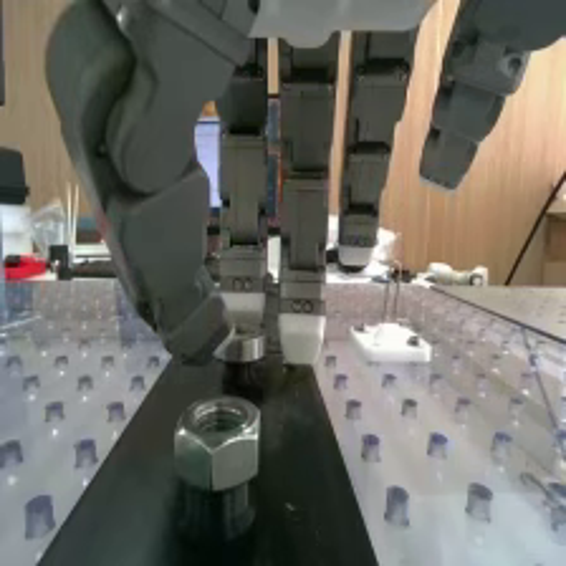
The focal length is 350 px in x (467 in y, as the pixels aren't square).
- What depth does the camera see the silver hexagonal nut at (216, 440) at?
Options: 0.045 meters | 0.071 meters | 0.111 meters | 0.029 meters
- 0.071 meters
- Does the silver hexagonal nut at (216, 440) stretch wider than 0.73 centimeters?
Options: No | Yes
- Yes
